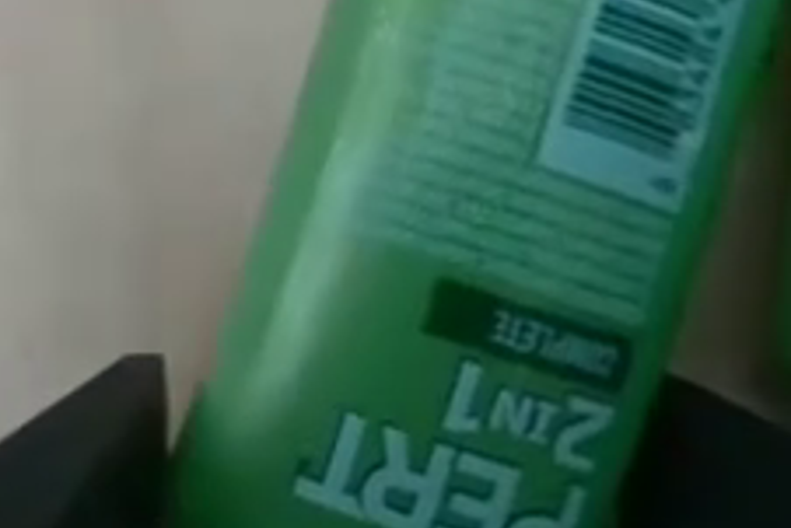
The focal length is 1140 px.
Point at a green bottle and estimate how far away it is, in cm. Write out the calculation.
Pixel: (502, 236)
Edges: (267, 207), (669, 339)
Span in the image = √((669 - 267)² + (339 - 207)²) = 423 px
Actual span ≈ 3.2 cm
Depth = focal length · actual span / span in the image = 1140 · 3.2 / 423 = 8.6 cm
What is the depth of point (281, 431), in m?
0.086
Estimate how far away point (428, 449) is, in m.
0.084
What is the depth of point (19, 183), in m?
0.114
